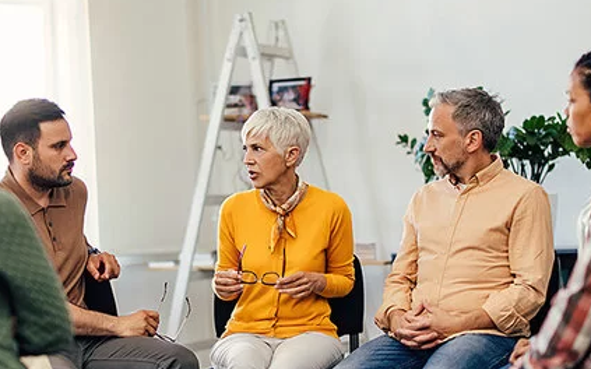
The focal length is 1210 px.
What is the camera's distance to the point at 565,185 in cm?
507

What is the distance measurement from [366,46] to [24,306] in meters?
3.98

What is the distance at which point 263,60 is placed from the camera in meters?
5.95

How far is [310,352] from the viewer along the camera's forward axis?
3.27 m

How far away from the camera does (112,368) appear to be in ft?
10.3

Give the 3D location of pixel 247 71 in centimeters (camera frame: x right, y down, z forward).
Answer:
(-24, -56, 611)

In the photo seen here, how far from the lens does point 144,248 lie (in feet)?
19.3

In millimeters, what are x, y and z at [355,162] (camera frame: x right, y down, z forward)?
(284, -102, 5768)

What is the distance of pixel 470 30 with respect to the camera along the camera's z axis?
5.37 metres

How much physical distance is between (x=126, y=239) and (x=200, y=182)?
23.3 inches

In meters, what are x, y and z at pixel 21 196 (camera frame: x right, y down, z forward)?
(-0.73, 0.03, 3.22)

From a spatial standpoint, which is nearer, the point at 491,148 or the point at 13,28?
the point at 491,148

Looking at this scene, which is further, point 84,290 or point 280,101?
point 280,101

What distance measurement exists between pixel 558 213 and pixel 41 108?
255cm

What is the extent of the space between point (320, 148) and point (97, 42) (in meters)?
1.19

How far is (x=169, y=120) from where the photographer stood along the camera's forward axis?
19.9ft

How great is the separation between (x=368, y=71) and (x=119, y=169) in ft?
4.19

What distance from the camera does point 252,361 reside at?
127 inches

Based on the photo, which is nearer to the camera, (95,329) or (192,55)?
(95,329)

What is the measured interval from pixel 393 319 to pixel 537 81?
2.24 meters

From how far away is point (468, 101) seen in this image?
10.6 ft
